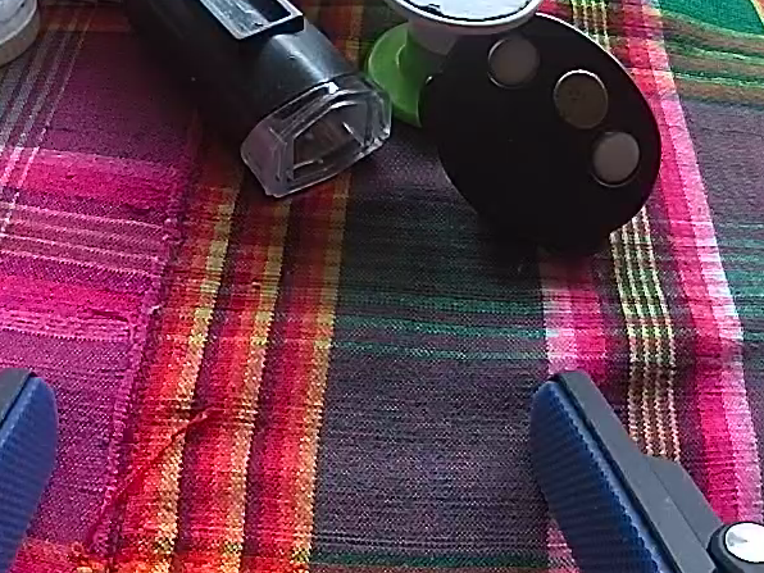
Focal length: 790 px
Tapping the black disc on its left edge sends it which way, toward the centre or away from the centre of the image? away from the centre
Is a small leftward camera yaw a good way to centre the black disc? no
